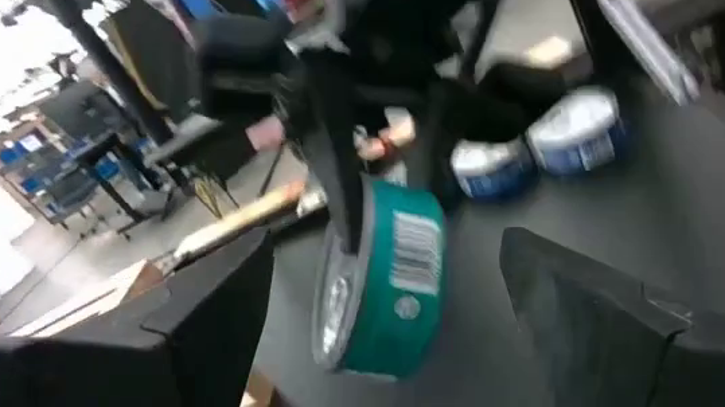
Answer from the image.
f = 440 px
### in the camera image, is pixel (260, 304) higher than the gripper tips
no

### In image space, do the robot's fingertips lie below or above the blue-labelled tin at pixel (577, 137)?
below

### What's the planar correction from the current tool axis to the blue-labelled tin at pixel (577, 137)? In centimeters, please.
right 19.5 centimeters, then down 5.1 centimeters

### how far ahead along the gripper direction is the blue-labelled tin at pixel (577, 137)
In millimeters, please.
approximately 283 millimeters

